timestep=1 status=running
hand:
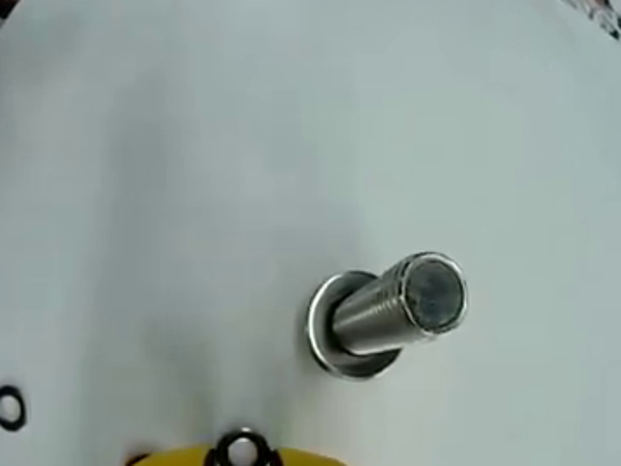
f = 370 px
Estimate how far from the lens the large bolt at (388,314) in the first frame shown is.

0.080 m

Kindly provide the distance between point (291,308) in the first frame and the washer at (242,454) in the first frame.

0.056 m

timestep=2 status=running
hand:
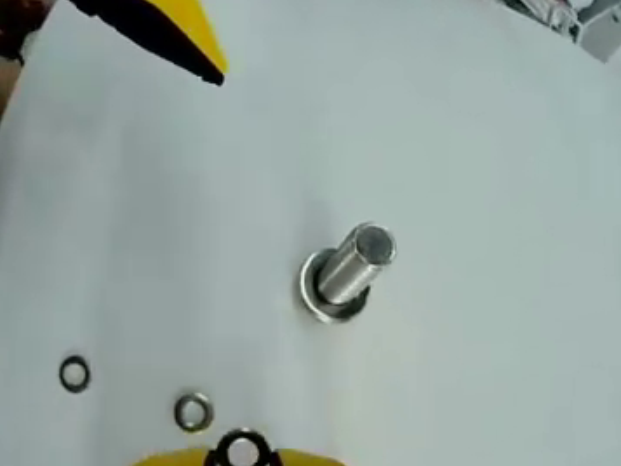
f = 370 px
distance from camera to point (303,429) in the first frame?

0.118 m

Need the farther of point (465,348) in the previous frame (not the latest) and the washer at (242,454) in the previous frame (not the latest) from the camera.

Point (465,348) in the previous frame (not the latest)

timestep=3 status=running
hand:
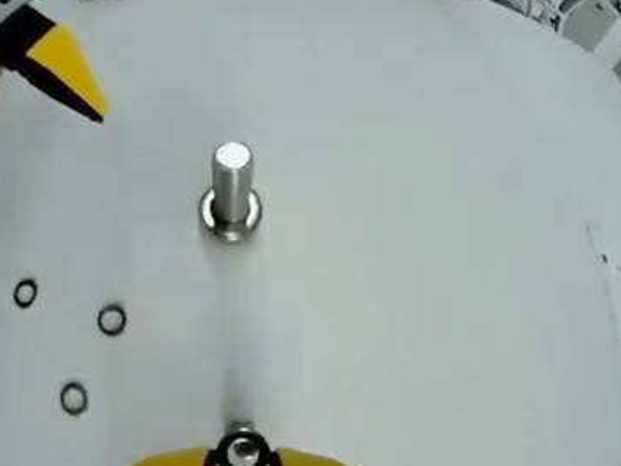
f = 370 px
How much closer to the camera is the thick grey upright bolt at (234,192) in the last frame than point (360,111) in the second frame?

0.078 m

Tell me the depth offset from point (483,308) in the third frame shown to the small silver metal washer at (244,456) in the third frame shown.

-0.120 m

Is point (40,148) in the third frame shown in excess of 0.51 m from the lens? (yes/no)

No

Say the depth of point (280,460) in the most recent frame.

0.095 m

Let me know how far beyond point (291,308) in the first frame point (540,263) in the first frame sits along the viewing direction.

0.033 m

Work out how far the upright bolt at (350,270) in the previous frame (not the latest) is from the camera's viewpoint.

0.142 m

